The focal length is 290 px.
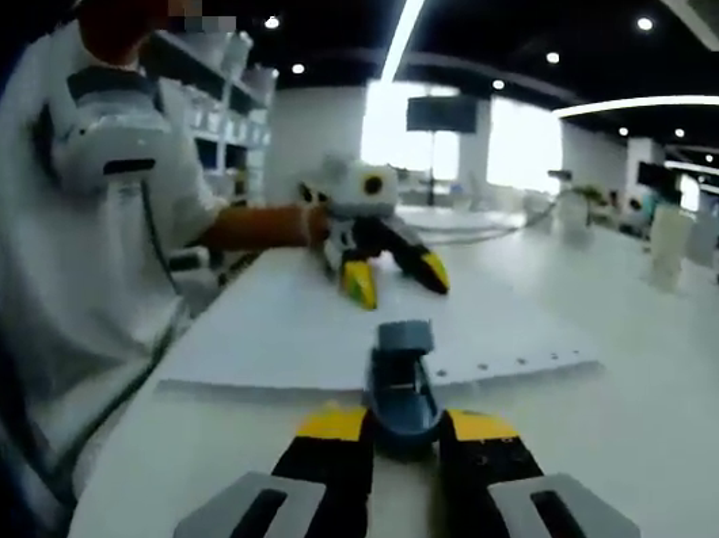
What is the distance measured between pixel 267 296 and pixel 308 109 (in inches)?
193.87

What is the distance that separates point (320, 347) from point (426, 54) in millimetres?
4674

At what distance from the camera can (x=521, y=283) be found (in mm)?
299

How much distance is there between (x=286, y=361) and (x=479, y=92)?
5.49m

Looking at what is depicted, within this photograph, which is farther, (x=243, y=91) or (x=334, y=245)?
(x=243, y=91)

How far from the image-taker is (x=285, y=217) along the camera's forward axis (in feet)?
1.45

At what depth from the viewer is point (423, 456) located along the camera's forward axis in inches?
4.07

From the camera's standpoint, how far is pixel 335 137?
4.42m

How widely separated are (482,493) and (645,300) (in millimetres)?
383

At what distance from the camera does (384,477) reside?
0.310 ft

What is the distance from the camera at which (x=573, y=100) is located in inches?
132.09

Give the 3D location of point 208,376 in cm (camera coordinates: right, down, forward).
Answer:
(-9.8, 6.5, 15.5)

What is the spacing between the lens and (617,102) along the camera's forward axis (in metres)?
2.73

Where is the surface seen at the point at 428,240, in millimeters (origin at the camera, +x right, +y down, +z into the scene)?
(122, -52, 504)

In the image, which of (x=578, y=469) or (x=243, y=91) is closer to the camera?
(x=578, y=469)

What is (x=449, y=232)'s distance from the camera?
1.927 ft

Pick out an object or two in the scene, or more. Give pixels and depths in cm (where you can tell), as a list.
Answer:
- small blue hole punch (403, 380): 12.1 cm
- white table (657, 384)
- white shirt (73, 236)
- white paper sheet (304, 328): 21.5 cm

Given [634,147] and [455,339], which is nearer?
[455,339]
